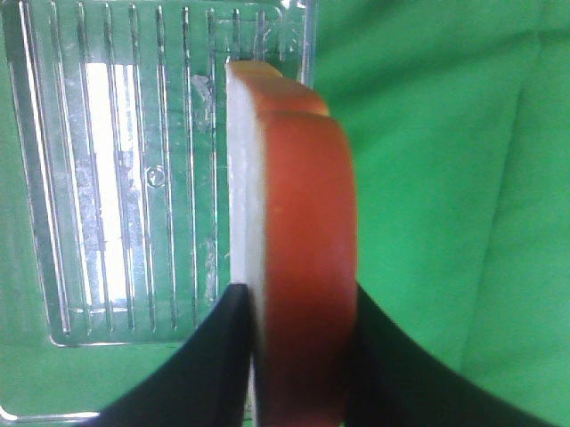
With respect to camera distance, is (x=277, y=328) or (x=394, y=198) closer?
(x=277, y=328)

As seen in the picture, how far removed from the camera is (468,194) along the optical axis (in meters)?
0.24

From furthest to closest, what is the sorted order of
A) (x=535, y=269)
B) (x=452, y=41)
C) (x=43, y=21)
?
(x=535, y=269)
(x=452, y=41)
(x=43, y=21)

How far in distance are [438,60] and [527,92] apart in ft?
0.17

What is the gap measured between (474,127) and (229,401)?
0.20m

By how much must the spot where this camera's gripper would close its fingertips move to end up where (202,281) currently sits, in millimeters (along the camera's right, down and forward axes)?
(-45, 14, 119)

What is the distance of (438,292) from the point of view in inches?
10.17

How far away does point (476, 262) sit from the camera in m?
0.26

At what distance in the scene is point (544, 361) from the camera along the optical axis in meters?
0.28

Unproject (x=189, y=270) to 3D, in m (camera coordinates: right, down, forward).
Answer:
(-0.051, 0.039, 0.237)

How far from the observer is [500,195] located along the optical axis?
243mm

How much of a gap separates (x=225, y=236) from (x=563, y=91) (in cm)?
18.8

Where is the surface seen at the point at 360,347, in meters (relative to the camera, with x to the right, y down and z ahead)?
(0.015, 0.029, 0.087)

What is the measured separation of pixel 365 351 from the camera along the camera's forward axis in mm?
83

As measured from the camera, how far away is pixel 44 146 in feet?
0.69

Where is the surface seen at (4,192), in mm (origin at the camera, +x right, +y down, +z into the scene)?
(-130, -3, 208)

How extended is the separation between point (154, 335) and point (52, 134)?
0.387 ft

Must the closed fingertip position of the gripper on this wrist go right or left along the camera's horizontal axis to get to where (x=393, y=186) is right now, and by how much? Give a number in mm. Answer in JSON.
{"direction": "right", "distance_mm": 57}

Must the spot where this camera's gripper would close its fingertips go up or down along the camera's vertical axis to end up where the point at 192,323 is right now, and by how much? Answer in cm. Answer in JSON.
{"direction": "down", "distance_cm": 3.8}

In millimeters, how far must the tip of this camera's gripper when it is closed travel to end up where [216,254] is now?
121

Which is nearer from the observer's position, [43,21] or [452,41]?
[43,21]

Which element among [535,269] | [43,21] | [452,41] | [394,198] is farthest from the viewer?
[535,269]

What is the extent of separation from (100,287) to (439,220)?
0.18 meters

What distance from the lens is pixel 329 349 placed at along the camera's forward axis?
0.282ft

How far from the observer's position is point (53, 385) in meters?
0.25

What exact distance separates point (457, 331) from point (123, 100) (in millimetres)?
225
